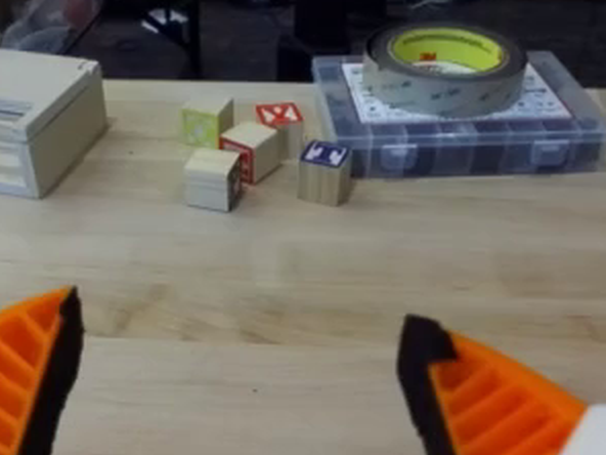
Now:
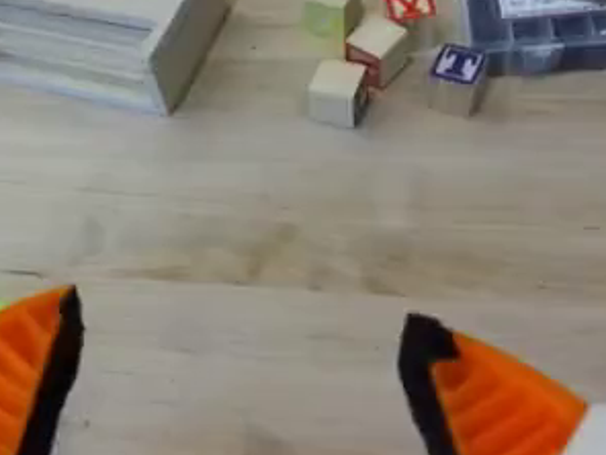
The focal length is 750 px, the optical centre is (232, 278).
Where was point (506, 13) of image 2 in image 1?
[365, 120]
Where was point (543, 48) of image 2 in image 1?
[399, 146]
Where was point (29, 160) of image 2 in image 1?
out of view
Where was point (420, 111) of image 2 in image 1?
[291, 201]
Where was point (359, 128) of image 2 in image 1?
[233, 212]
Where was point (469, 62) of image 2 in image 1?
[335, 153]
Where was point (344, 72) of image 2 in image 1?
[220, 156]
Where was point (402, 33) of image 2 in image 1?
[273, 133]
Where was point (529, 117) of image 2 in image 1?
[392, 207]
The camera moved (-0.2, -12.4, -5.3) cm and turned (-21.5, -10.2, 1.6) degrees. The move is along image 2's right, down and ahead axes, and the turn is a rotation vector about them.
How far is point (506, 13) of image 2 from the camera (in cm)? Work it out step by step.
Same point in image 1: (365, 120)
Lens distortion: small
With the camera's turn undone = (365, 120) rotated by (21.5, 10.2, -1.6) degrees = (538, -244)
Disparity in y = -244 - 13 = -257 px
Pixels from centre = -244 - 278 = -522 px
Depth = (focal length × move down - pixels from centre × move ahead) / disparity = (750 × (-12.4) - (-522) × (-5.3)) / (-257) = (-9300 - 2766.6) / (-257) = -12066.6 / (-257) = 47.0 cm
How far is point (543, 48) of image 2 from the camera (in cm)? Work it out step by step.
Same point in image 1: (399, 146)
Lens distortion: small
With the camera's turn undone = (399, 146) rotated by (21.5, 10.2, -1.6) degrees = (580, -211)
Disparity in y = -211 - 48 = -259 px
Pixels from centre = -211 - 278 = -489 px
Depth = (focal length × move down - pixels from centre × move ahead) / disparity = (750 × (-12.4) - (-489) × (-5.3)) / (-259) = (-9300 - 2591.7) / (-259) = -11891.7 / (-259) = 45.9 cm
